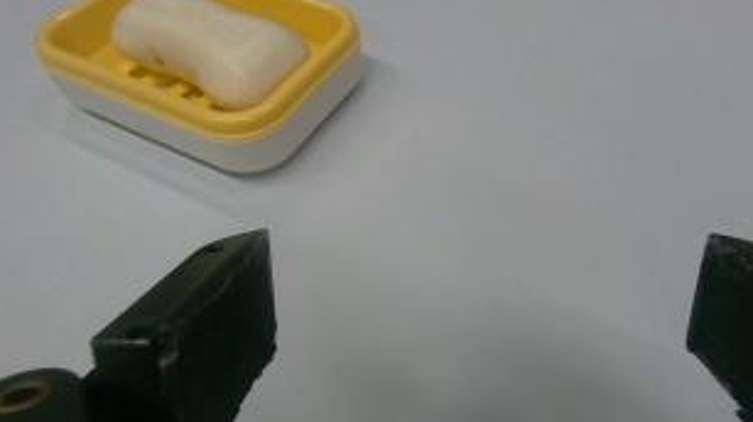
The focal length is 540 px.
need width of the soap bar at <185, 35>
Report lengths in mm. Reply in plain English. It's about 37 millimeters across.
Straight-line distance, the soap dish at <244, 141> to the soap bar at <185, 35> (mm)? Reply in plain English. I get 62 millimeters.
